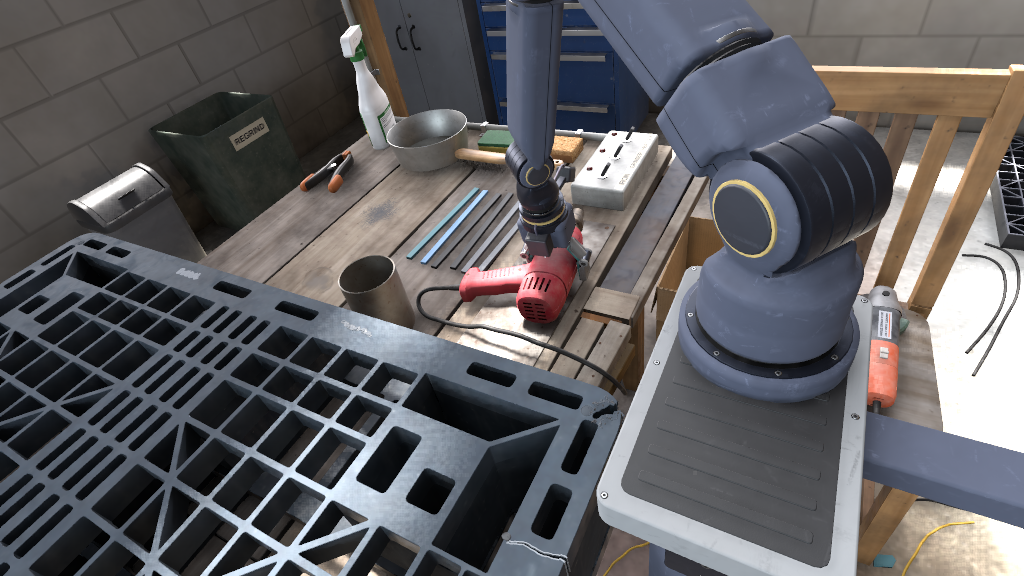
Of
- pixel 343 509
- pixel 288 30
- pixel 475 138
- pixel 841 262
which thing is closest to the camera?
pixel 841 262

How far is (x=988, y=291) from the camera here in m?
1.642

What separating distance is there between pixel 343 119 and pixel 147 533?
10.851ft

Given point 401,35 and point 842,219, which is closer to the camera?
point 842,219

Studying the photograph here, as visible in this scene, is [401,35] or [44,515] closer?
[44,515]

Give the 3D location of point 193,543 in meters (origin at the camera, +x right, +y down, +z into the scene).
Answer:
(-0.294, 0.236, 0.482)

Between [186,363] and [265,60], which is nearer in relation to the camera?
[186,363]

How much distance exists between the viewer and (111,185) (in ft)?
7.060

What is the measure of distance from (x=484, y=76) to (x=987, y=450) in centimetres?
274.5

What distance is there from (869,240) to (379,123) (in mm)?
1105

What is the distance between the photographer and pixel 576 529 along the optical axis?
41.5 cm

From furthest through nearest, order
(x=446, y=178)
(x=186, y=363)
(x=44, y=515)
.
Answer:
(x=446, y=178), (x=186, y=363), (x=44, y=515)

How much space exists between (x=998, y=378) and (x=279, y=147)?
285.6cm

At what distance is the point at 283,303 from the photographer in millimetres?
695

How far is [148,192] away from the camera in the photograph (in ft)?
7.257

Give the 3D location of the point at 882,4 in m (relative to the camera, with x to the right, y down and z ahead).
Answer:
(1.504, -1.151, 2.123)

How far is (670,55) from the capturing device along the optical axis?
1.107 feet

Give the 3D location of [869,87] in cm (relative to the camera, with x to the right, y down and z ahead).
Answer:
(61.1, -34.3, 89.4)

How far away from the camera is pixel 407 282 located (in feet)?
3.009

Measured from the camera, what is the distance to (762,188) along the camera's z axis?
0.309m

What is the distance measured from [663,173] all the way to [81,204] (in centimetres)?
223.6

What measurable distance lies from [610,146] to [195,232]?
2492mm

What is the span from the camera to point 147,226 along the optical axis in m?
2.223
